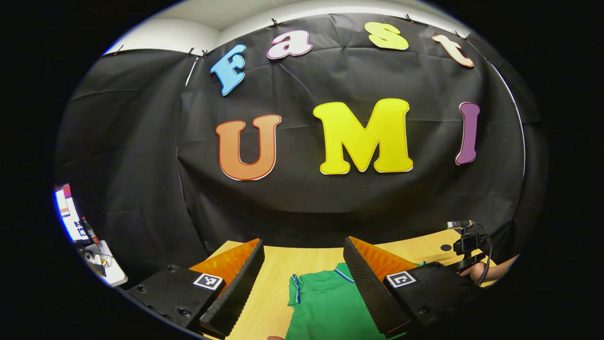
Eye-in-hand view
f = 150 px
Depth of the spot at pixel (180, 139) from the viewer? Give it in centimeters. 57.1 centimeters.
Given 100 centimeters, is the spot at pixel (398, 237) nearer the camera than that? Yes.
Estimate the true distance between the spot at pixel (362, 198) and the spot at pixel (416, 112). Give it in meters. 0.400 meters.
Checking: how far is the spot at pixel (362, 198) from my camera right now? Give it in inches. 18.5 inches.
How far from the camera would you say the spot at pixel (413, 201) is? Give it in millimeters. 442 millimeters.
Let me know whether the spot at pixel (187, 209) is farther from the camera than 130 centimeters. No.
